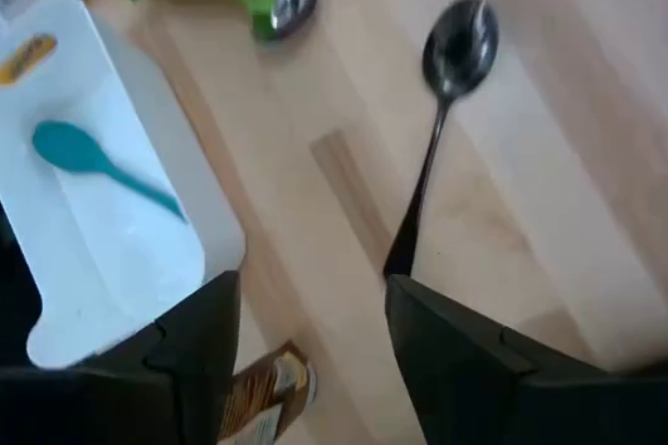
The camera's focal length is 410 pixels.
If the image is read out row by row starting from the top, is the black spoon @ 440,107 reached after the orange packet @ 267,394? no
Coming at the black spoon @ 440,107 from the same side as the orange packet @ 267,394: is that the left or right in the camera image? left
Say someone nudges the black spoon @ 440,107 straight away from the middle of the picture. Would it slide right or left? right
